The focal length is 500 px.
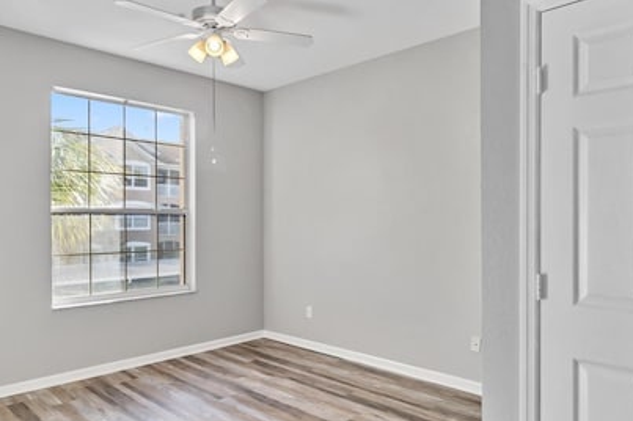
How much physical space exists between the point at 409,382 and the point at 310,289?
1527 mm

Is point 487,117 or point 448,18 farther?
point 448,18

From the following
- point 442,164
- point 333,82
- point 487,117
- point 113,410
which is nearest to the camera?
point 487,117

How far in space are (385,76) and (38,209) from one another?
124 inches

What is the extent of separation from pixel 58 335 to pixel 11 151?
151 centimetres

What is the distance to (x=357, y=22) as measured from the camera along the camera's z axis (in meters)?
3.84

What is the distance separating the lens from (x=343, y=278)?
488 centimetres

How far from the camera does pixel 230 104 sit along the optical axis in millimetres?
5490

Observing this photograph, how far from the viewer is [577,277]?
171 cm

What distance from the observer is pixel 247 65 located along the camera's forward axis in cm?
481

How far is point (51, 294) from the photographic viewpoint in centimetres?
404

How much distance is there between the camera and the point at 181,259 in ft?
16.8

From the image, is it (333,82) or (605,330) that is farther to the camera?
(333,82)

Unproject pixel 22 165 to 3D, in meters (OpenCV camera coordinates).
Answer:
(-2.31, -0.34, 3.95)

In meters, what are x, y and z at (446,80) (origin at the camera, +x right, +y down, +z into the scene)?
(1.05, -1.03, 4.14)

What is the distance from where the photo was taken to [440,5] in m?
3.55

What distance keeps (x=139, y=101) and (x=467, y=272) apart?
3312 millimetres

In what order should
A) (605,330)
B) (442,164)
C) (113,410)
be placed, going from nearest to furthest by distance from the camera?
(605,330), (113,410), (442,164)

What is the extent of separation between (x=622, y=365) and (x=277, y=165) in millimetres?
4398

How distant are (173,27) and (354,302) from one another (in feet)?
9.27

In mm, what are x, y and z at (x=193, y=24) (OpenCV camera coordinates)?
(-757, -1134, 3190)

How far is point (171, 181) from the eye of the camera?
200 inches

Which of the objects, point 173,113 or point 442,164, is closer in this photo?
point 442,164
